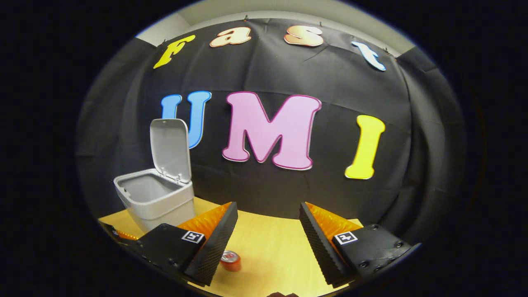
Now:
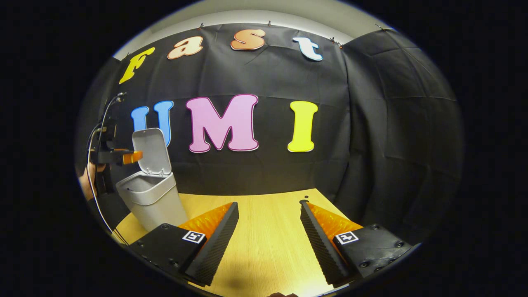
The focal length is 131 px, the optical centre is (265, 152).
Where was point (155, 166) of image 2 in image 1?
[171, 168]
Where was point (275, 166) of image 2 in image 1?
[325, 193]
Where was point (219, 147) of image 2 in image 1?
[261, 158]
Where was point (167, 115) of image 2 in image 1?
[202, 108]
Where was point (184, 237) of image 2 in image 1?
on the gripper
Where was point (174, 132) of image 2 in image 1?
[207, 130]
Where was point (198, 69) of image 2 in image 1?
[245, 60]
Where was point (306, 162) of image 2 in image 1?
[358, 191]
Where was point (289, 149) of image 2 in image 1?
[347, 175]
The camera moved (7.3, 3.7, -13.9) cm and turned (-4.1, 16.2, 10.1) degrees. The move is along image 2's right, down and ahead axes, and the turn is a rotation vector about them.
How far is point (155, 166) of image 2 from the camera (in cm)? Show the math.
Same point in image 1: (171, 168)
Lens distortion: too large to triangulate
Estimated depth ~ 37.1 cm
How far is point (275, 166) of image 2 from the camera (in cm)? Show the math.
Same point in image 1: (325, 193)
Lens distortion: too large to triangulate
Estimated depth ~ 68.7 cm
